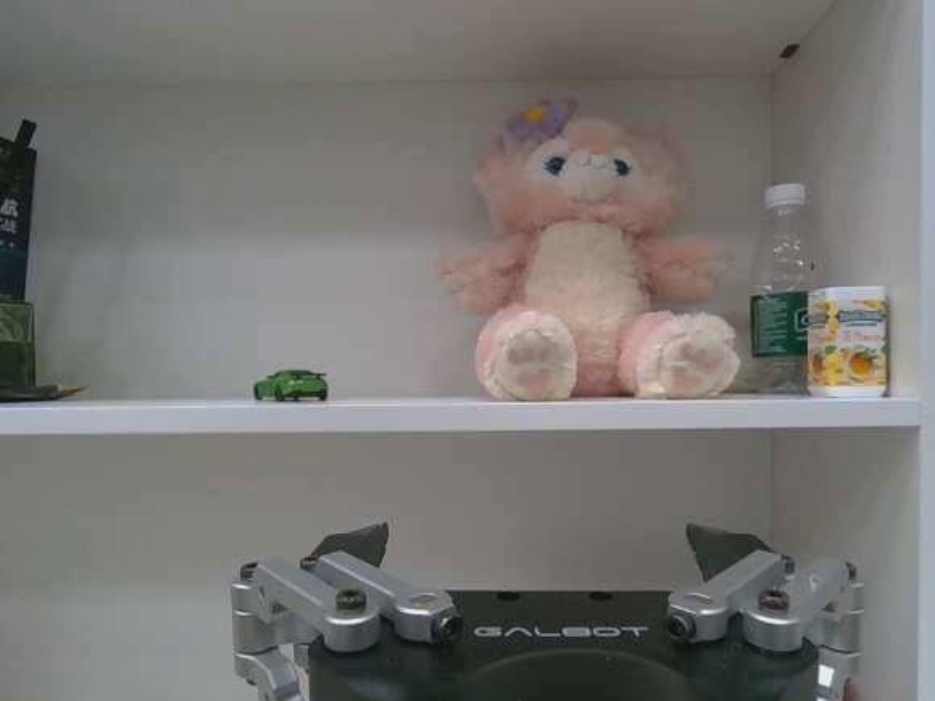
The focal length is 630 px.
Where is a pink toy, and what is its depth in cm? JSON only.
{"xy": [582, 192], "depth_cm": 52.1}
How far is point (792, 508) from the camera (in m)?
0.61
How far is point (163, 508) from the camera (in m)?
0.66
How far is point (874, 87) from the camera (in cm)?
46.4
